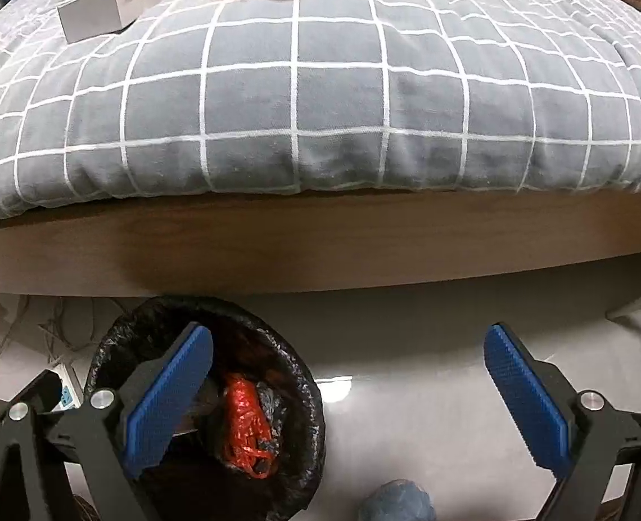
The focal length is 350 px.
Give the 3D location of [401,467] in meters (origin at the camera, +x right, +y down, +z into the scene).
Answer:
(0.128, 0.354, 0.502)

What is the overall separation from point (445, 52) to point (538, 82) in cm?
6.6

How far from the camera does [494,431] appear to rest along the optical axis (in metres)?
0.514

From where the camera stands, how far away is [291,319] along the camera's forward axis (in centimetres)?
62.5

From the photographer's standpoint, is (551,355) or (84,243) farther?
(551,355)

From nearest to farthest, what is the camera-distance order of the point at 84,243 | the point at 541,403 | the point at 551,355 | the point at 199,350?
the point at 541,403
the point at 199,350
the point at 84,243
the point at 551,355

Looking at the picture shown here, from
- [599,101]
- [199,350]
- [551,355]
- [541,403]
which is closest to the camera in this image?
[541,403]

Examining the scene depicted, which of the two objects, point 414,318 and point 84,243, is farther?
point 414,318

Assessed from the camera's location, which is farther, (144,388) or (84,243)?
(84,243)

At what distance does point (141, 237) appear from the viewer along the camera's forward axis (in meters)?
0.262

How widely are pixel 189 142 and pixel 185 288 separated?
0.229 meters

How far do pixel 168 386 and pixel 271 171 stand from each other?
0.416ft

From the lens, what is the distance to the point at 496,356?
3.96 inches

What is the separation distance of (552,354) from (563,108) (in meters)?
0.584

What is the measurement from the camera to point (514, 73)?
0.167 metres

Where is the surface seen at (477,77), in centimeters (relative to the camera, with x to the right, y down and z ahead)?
(9.0, -10.6, 16.6)

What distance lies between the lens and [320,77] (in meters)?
0.161

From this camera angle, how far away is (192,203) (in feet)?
0.754

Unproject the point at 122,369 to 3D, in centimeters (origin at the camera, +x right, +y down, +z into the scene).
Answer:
(-25.0, 14.0, 36.9)

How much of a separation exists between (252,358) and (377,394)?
253 mm

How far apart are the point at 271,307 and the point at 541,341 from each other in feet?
1.763

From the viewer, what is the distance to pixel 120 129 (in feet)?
0.534

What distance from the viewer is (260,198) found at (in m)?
0.230
